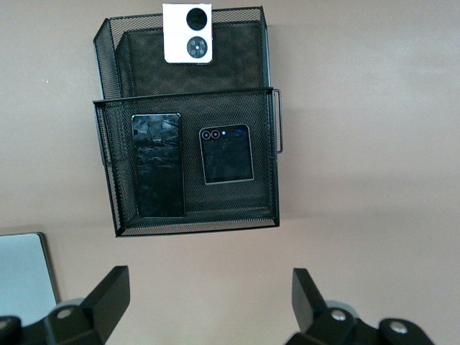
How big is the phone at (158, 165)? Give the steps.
True size ~ 15.5 cm
Opposite edges: (156, 114), (160, 216)
Size in pixels = sqrt((160 - 156)**2 + (216 - 114)**2) = 102 px
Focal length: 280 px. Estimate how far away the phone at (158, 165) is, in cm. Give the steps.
Distance from the camera = focal length * true size / size in pixels = 280 * 15.5 / 102 = 42.5 cm
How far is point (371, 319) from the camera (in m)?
0.611
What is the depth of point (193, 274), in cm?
59.2
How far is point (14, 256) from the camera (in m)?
0.579
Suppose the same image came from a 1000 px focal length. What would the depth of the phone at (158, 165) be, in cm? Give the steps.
Distance from the camera = focal length * true size / size in pixels = 1000 * 15.5 / 102 = 152.0 cm
